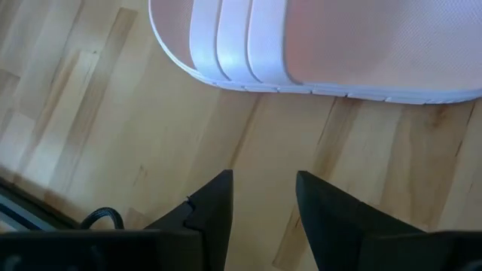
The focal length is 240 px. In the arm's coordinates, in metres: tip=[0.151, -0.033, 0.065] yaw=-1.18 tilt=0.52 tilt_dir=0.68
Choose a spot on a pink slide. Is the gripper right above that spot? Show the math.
Pink slide: at (316, 45)
Going straight down, the gripper lands at: (273, 177)
Offset right in the image ≈ 0.036 m
Offset up in the image ≈ 0.103 m
Image right, in the arm's axes = (cos(yaw), sin(yaw)) = (cos(-1.18), sin(-1.18)) = (0.381, -0.925)
Image up, in the arm's axes = (-sin(yaw), cos(yaw)) = (0.925, 0.381)
Move = offset right * image right + offset up * image up = 0.036 * (0.381, -0.925) + 0.103 * (0.925, 0.381) = (0.109, 0.006) m
Goal = tip + move = (0.151, -0.033) + (0.109, 0.006) = (0.260, -0.027) m
Length of the move = sqrt(0.109^2 + 0.006^2) = 0.109 m
Lined up (within 0.02 m)? 0.109 >= 0.02, so no
